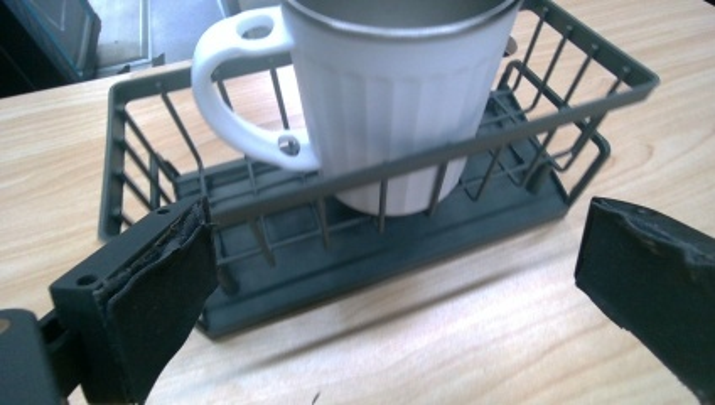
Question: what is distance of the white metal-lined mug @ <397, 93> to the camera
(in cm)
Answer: 12.2

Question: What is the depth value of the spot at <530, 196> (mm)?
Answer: 230

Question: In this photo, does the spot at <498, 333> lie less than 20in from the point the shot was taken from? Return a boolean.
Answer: True

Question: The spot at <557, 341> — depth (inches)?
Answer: 7.6

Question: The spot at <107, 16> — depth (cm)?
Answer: 174.0

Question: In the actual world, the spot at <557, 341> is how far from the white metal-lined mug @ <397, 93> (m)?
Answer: 0.162

